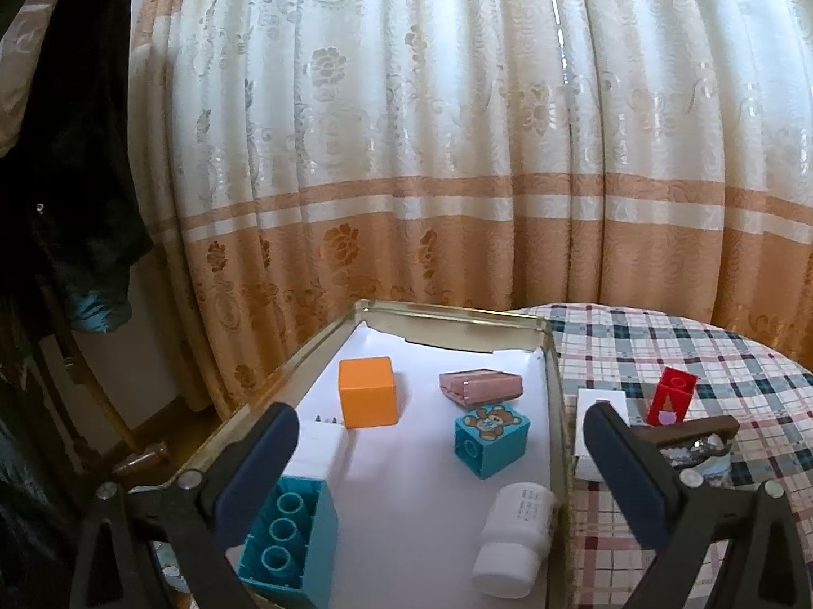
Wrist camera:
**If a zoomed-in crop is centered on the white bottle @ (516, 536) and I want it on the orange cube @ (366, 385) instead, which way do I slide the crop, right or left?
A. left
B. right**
A

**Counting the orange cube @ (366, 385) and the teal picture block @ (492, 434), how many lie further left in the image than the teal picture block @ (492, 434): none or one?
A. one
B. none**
A

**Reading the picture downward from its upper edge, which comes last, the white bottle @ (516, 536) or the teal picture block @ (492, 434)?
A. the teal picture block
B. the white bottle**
B

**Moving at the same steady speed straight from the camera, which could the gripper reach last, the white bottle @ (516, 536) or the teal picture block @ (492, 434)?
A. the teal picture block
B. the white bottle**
A

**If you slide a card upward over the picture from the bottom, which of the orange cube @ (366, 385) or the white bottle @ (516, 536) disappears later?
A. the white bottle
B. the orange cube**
B

